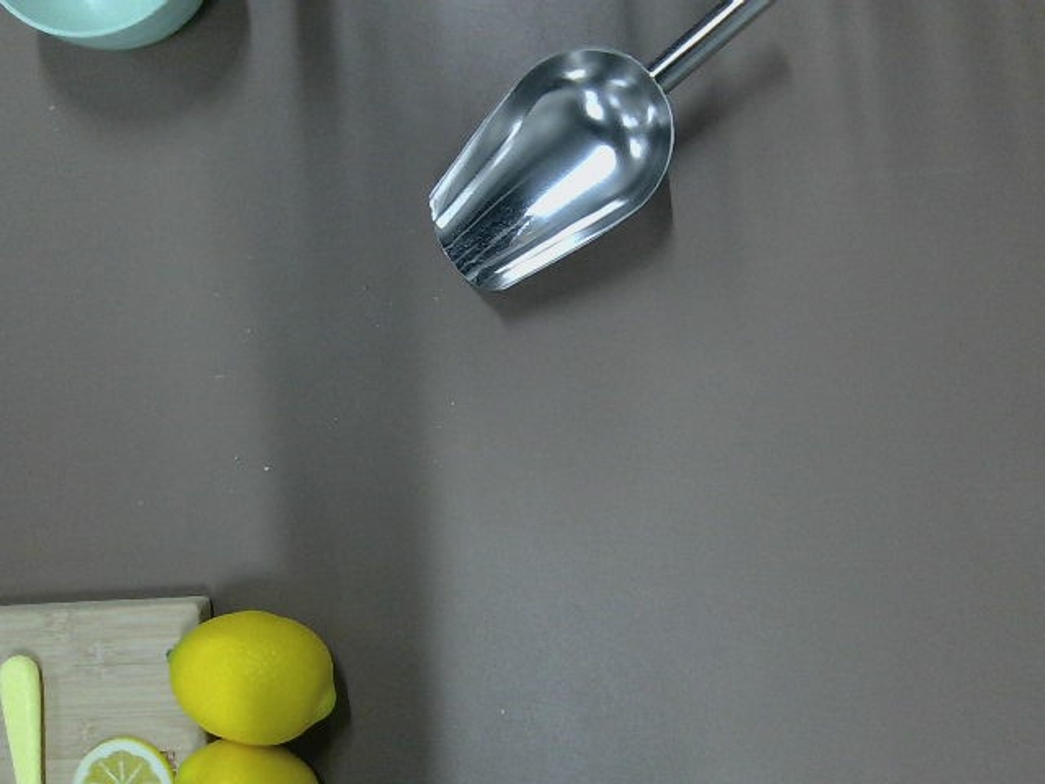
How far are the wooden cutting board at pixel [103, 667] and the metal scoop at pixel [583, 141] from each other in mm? I'd say 406 millimetres.
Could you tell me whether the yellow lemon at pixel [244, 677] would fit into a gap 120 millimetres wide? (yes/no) Yes.
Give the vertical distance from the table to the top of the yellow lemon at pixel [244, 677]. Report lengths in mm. Its top is 56 millimetres up.
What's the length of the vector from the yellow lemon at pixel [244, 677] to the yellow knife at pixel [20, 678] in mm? 151 millimetres or so.
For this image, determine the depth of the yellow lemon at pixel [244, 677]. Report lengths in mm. Somewhere near 391 millimetres.
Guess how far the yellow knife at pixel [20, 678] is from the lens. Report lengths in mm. It's 431 millimetres away.
